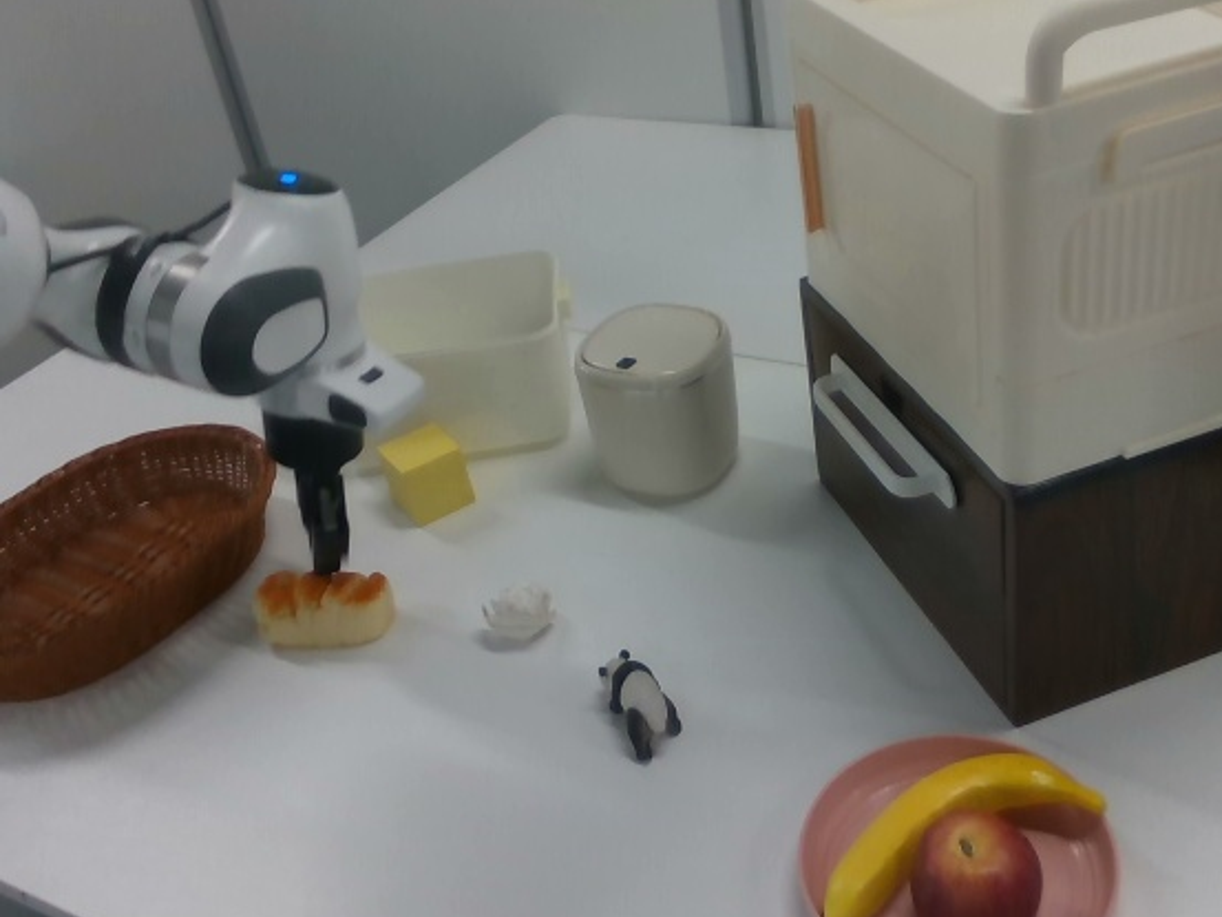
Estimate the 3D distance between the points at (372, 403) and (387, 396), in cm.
1.5
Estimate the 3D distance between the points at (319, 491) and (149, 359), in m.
0.198
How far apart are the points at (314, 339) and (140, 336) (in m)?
0.114
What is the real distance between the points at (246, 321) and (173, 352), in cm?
5.3
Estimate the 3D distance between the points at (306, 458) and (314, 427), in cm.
2.9
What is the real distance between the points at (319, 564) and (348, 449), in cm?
12.9
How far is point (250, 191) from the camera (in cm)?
93.0
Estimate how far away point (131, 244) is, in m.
0.917
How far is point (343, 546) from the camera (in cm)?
108.9
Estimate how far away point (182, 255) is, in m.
0.908
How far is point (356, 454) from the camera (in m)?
1.070
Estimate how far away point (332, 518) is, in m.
1.059
